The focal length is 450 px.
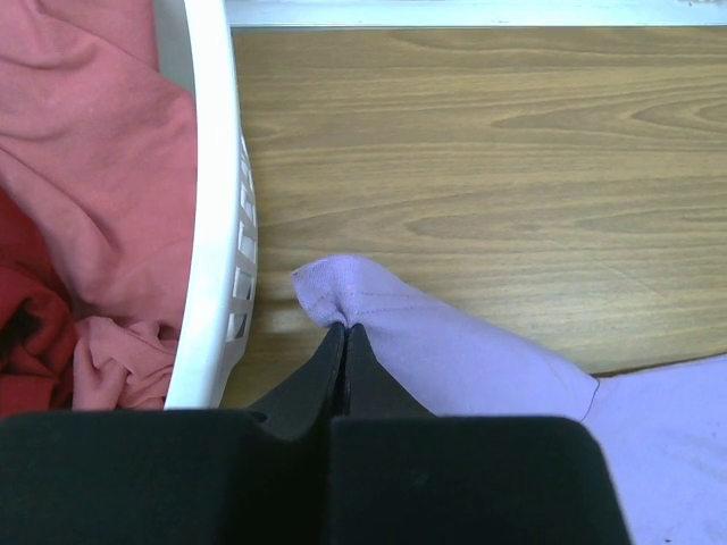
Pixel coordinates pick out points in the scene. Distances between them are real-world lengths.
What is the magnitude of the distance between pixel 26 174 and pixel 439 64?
251 mm

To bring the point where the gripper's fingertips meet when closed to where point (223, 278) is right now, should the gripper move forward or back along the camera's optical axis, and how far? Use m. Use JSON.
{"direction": "back", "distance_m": 0.020}

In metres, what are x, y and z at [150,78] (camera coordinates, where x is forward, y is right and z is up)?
(0.209, -0.103, 0.095)

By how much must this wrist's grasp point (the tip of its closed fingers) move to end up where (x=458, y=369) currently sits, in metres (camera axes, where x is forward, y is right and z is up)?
(0.115, 0.061, -0.036)

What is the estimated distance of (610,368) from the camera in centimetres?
28.9

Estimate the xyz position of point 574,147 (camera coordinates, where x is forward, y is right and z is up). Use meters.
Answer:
(0.301, 0.142, 0.089)

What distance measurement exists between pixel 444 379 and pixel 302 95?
0.21 m

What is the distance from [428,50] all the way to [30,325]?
28.1 centimetres

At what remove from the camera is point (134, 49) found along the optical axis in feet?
0.67

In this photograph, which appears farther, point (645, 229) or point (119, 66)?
point (645, 229)

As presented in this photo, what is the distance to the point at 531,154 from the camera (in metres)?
0.30

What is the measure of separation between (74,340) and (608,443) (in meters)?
0.30

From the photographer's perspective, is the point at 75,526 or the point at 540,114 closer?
the point at 75,526

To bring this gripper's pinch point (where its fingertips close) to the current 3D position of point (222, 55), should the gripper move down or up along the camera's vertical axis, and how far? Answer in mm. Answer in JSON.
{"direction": "up", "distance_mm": 87}

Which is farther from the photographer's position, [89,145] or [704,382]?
[704,382]

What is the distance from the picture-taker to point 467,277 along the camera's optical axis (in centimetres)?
29.2

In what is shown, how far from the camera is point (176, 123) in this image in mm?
220

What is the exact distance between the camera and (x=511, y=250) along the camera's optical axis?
0.29m

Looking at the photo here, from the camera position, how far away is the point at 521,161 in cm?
30.0

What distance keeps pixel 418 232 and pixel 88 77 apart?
0.20 meters

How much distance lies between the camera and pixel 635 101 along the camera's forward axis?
0.999ft

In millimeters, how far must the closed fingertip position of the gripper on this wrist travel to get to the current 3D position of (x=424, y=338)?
120

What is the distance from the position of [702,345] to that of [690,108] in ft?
0.54

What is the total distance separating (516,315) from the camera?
0.29 metres

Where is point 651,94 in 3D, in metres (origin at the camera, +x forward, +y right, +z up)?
(0.305, 0.198, 0.127)

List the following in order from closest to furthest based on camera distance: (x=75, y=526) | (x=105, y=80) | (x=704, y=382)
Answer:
(x=75, y=526), (x=105, y=80), (x=704, y=382)

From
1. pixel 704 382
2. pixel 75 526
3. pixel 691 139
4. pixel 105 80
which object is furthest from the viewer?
pixel 691 139
